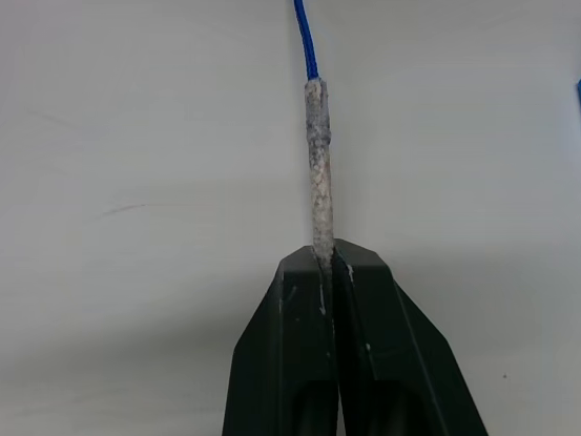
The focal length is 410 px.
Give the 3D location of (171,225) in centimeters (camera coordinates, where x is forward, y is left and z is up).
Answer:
(10.2, 3.0, -0.2)

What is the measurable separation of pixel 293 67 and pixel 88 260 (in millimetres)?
74

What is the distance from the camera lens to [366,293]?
0.07 metres

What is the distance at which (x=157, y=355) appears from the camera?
94mm

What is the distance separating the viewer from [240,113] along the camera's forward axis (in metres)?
0.11

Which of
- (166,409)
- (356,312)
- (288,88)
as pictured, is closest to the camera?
(356,312)

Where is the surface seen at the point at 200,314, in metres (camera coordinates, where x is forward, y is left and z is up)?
(0.097, 0.022, -0.023)

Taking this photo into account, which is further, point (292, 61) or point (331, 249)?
point (292, 61)

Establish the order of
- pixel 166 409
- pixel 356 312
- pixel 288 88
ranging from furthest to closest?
pixel 288 88 > pixel 166 409 > pixel 356 312

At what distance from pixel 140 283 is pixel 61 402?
31 millimetres

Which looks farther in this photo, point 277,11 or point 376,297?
point 277,11

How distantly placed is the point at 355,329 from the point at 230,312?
41 millimetres

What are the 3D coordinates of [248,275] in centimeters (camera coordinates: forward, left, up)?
(10.0, 1.0, -1.4)

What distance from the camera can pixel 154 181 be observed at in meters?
0.10

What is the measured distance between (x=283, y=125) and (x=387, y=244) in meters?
0.04

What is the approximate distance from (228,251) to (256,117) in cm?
3.7

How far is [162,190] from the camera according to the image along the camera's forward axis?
0.340 ft

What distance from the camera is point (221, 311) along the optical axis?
98mm

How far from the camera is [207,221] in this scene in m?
0.10

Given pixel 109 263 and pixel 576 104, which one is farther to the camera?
pixel 576 104

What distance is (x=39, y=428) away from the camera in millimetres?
87

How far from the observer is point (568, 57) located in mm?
138

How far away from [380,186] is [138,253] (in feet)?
0.21
